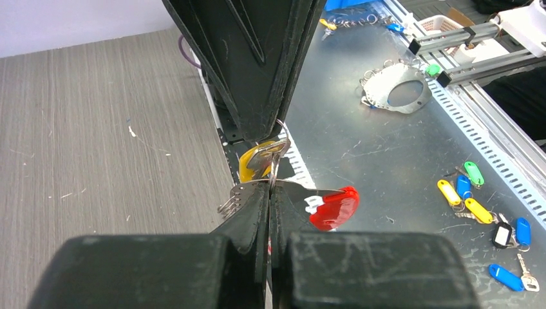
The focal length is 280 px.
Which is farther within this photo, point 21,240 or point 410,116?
point 410,116

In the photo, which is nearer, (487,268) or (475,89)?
(487,268)

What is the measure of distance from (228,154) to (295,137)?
0.13m

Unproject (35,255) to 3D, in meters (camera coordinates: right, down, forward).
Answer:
(-0.348, 0.145, 0.404)

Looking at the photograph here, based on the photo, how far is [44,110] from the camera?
53.3cm

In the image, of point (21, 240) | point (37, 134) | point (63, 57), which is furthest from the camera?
point (63, 57)

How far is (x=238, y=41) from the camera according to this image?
115 millimetres

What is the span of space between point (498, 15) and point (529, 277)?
25.57 inches

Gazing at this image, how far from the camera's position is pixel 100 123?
52.4cm

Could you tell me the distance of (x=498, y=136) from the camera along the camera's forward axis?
555 mm

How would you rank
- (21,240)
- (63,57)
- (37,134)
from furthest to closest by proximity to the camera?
(63,57)
(37,134)
(21,240)

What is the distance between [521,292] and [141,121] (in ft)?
2.26

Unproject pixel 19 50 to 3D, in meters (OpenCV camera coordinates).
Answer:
(-0.567, -0.237, 0.617)

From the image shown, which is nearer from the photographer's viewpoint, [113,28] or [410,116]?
[410,116]

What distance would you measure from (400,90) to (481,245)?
33.4cm

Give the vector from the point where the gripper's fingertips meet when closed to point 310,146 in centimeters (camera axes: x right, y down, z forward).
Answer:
(7.3, -3.6, 37.0)

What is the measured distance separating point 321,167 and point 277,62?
1.315 ft

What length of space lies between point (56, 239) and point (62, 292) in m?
0.50

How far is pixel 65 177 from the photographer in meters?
0.47

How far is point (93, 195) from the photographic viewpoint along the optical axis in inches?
17.83

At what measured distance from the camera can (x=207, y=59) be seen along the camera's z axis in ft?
0.39

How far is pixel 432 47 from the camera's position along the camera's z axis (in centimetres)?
66.5

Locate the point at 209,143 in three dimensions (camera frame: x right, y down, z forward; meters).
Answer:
(-0.117, -0.023, 0.514)

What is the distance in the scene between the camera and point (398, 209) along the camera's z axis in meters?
0.47

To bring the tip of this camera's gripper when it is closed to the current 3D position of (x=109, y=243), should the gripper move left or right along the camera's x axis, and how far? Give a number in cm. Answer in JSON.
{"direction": "left", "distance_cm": 1.8}

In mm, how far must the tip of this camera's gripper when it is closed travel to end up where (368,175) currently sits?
387

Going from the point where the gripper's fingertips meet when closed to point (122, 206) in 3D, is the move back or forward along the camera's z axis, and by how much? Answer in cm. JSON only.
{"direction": "forward", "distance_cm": 29.7}
